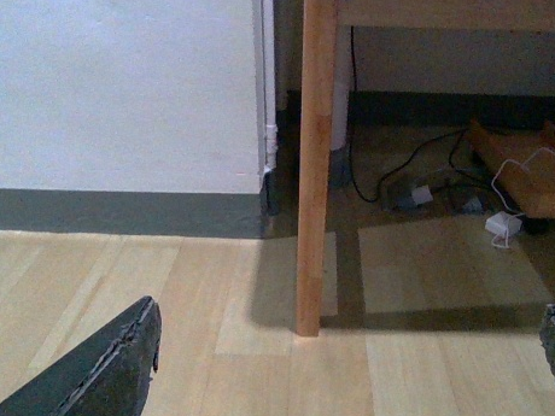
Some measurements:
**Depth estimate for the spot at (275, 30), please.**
92.9 cm

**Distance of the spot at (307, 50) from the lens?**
56.8 cm

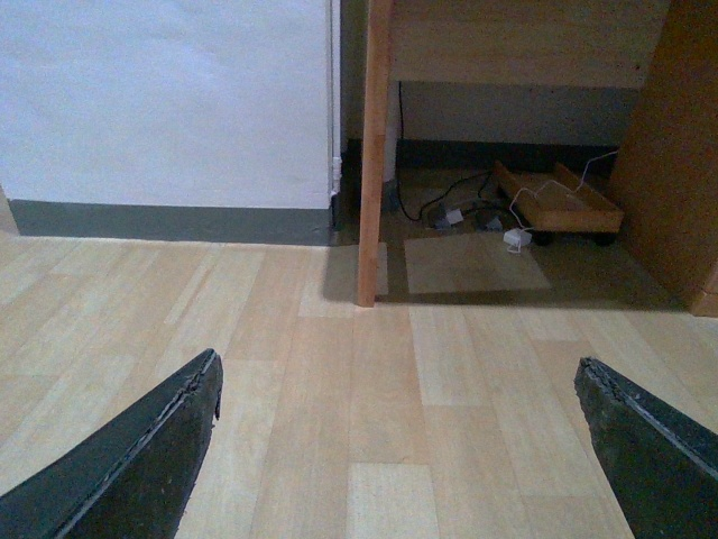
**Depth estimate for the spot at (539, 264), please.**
117.5 cm

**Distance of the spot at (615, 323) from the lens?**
96.6 cm

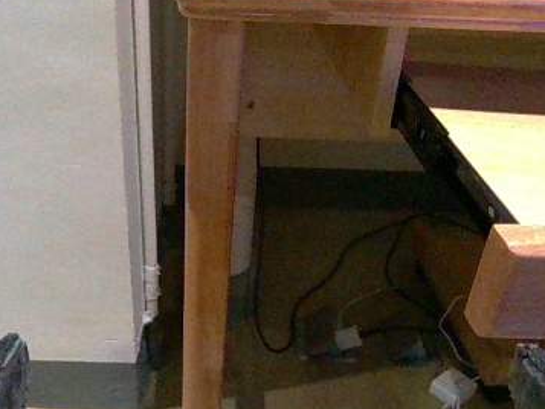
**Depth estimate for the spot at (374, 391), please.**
108.5 cm

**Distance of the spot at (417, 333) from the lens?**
122.0 cm

